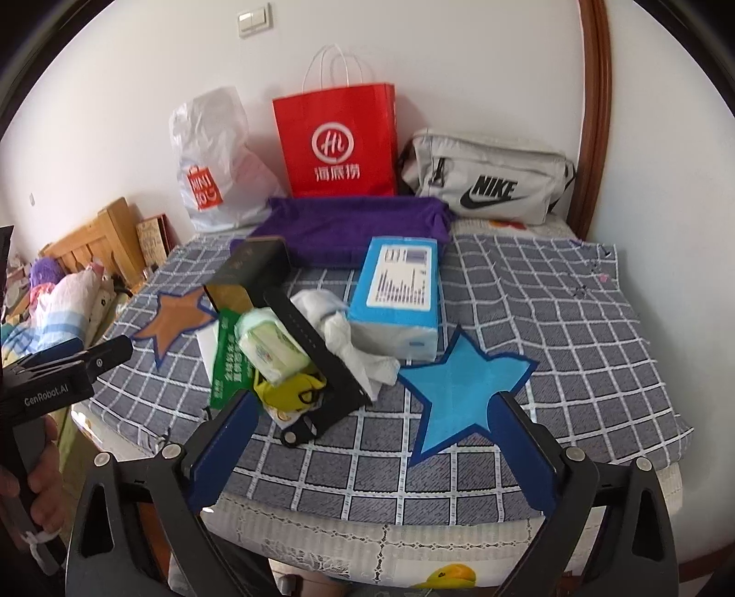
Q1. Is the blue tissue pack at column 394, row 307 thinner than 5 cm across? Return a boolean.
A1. False

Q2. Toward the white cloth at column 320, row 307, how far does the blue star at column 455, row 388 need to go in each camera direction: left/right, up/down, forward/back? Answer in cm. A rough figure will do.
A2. 13 cm to the left, 8 cm up, 2 cm forward

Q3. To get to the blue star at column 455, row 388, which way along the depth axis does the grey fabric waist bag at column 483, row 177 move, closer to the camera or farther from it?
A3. Closer

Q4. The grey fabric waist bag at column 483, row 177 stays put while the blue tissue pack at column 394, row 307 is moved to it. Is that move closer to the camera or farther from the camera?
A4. Farther

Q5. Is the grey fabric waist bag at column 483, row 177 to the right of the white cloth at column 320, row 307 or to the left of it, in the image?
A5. Right

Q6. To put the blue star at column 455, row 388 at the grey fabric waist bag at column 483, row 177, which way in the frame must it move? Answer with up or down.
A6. Up

